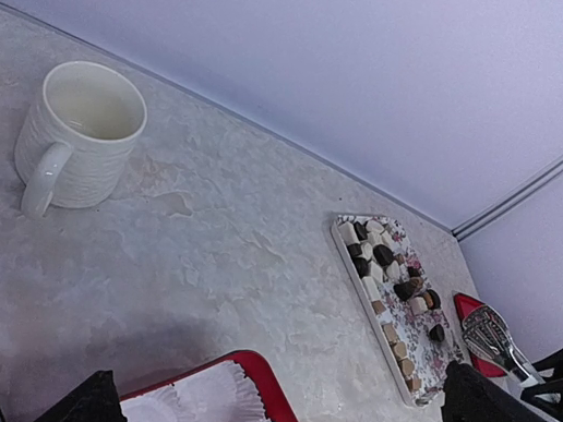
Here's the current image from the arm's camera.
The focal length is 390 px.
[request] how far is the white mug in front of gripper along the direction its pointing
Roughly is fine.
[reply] 256 millimeters
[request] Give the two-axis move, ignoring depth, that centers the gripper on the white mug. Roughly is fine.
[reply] left 171 millimeters, then up 23 millimeters
